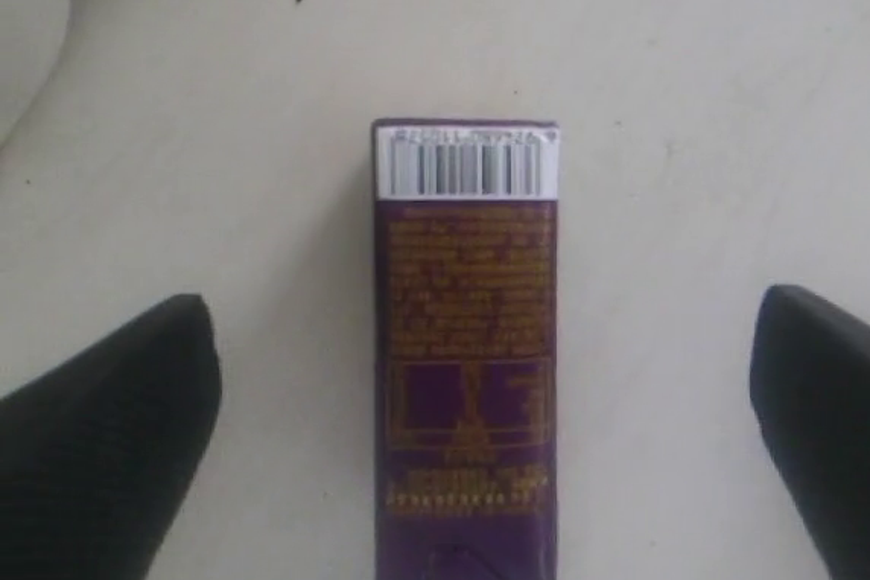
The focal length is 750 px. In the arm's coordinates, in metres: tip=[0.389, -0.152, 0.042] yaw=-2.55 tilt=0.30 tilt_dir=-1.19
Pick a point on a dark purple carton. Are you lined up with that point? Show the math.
Dark purple carton: pixel (464, 188)
Spot straight below the gripper: (493, 401)
Offset right in the picture ≈ -0.005 m
Offset up in the picture ≈ 0.034 m
Picture right, in the arm's axes = (cos(yaw), sin(yaw)) = (cos(-2.55), sin(-2.55)) = (-0.830, -0.558)
Picture up, in the arm's axes = (-sin(yaw), cos(yaw)) = (0.558, -0.830)
Move = offset right × picture right + offset up × picture up = -0.005 × (-0.830, -0.558) + 0.034 × (0.558, -0.830) = (0.023, -0.025) m
Target = tip + move = (0.389, -0.152) + (0.023, -0.025) = (0.412, -0.177) m
Distance to move = √(0.023² + (-0.025)²) = 0.034 m
Lined up (within 0.02 m)? 0.034 ≥ 0.02, so no
